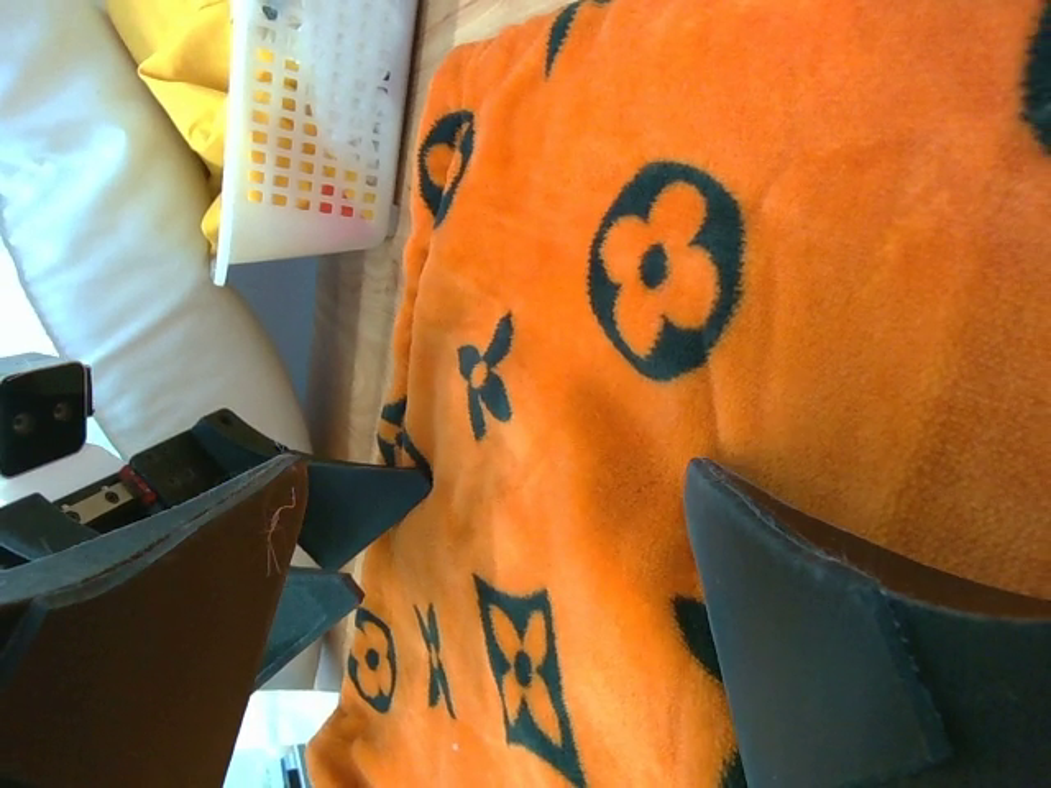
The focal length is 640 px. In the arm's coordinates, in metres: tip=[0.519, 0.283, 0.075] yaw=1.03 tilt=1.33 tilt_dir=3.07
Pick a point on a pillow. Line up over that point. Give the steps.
Pillow: at (104, 192)
Spot straight below the gripper: (614, 477)
Error right in the image ~ -0.290 m
Error up in the image ~ 0.176 m
Image right, in the arm's axes = (cos(yaw), sin(yaw)) = (cos(1.03), sin(1.03)) = (0.515, 0.857)
Image up, in the arm's axes = (-sin(yaw), cos(yaw)) = (-0.857, 0.515)
Move = error right * image right + error up * image up = -0.290 * (0.515, 0.857) + 0.176 * (-0.857, 0.515) = (-0.300, -0.158) m
Goal = tip + move = (0.519, 0.283) + (-0.300, -0.158) = (0.219, 0.125) m
Length of the move = sqrt((-0.300)**2 + (-0.158)**2) = 0.339 m
Lined up before moving (within 0.02 m)? 0.339 >= 0.02, so no
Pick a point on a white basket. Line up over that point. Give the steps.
White basket: at (319, 66)
Spot straight below the gripper: (614, 477)
Error right in the image ~ -0.203 m
Error up in the image ~ 0.240 m
Image right, in the arm's axes = (cos(yaw), sin(yaw)) = (cos(1.03), sin(1.03)) = (0.515, 0.857)
Image up, in the arm's axes = (-sin(yaw), cos(yaw)) = (-0.857, 0.515)
Move = error right * image right + error up * image up = -0.203 * (0.515, 0.857) + 0.240 * (-0.857, 0.515) = (-0.310, -0.050) m
Goal = tip + move = (0.519, 0.283) + (-0.310, -0.050) = (0.209, 0.233) m
Length of the move = sqrt((-0.310)**2 + (-0.050)**2) = 0.314 m
Lined up before moving (within 0.02 m)? 0.314 >= 0.02, so no
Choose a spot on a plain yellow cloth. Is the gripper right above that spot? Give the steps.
Plain yellow cloth: at (176, 40)
Spot straight below the gripper: (614, 477)
Error right in the image ~ -0.239 m
Error up in the image ~ 0.254 m
Image right, in the arm's axes = (cos(yaw), sin(yaw)) = (cos(1.03), sin(1.03)) = (0.515, 0.857)
Image up, in the arm's axes = (-sin(yaw), cos(yaw)) = (-0.857, 0.515)
Move = error right * image right + error up * image up = -0.239 * (0.515, 0.857) + 0.254 * (-0.857, 0.515) = (-0.341, -0.074) m
Goal = tip + move = (0.519, 0.283) + (-0.341, -0.074) = (0.178, 0.209) m
Length of the move = sqrt((-0.341)**2 + (-0.074)**2) = 0.349 m
Lined up (within 0.02 m)? 0.349 >= 0.02, so no
